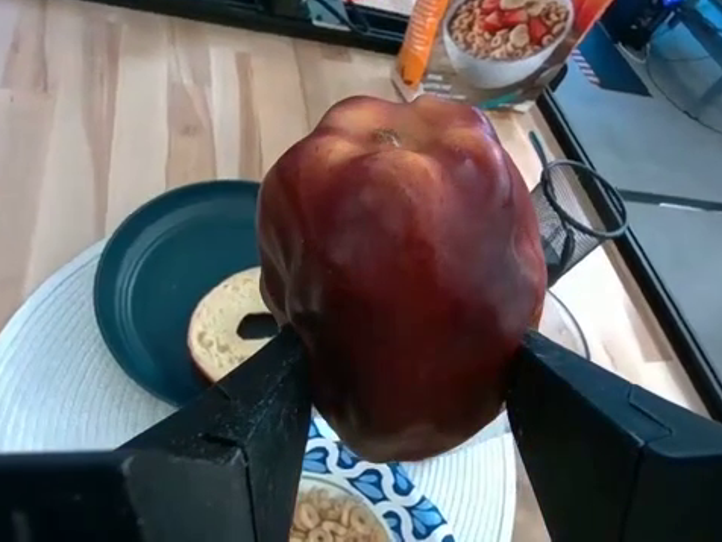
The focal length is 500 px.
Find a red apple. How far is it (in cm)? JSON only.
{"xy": [402, 269], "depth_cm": 8.0}
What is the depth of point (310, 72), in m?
0.58
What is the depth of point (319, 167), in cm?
8.6
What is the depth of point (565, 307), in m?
0.50
